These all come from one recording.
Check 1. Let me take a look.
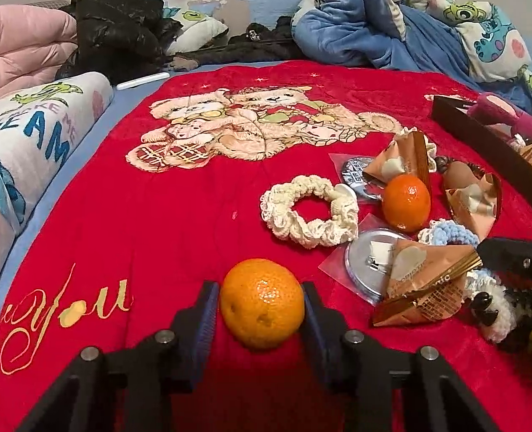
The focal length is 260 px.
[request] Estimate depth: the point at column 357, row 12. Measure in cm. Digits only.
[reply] 61.8
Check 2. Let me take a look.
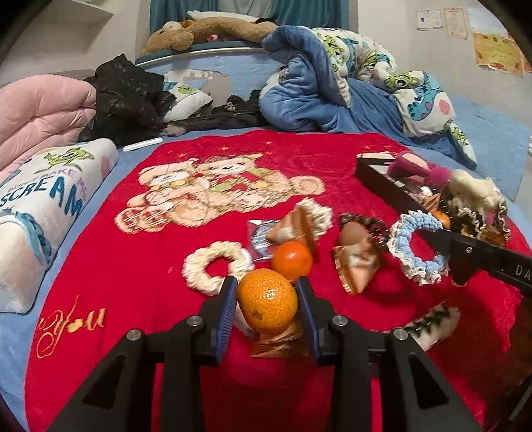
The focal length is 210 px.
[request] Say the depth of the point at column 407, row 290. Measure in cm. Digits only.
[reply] 16.5
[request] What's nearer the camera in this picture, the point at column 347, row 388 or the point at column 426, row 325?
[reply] point at column 347, row 388
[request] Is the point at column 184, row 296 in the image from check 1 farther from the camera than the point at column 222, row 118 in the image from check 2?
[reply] No.
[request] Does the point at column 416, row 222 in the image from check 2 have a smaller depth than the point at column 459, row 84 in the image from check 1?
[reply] Yes.
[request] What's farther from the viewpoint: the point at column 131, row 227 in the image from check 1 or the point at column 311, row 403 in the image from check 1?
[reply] point at column 131, row 227 in the image from check 1
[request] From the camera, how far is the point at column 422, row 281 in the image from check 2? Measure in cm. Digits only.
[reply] 11.0
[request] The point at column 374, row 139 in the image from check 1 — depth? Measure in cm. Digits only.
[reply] 26.6
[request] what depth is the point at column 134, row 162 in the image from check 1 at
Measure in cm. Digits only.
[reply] 22.8
